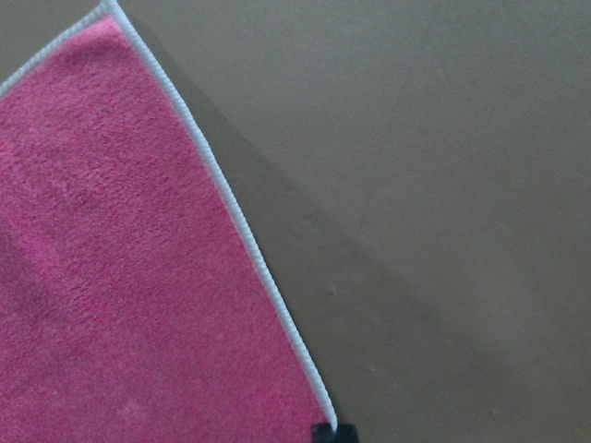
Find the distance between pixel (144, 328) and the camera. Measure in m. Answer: 0.220 m
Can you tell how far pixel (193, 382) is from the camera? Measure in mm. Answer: 217 mm
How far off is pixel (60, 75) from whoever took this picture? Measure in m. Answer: 0.220 m
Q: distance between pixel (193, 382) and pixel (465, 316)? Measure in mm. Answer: 137 mm
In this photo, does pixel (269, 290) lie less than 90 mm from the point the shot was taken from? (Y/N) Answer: N
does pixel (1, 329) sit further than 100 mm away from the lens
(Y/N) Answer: Y
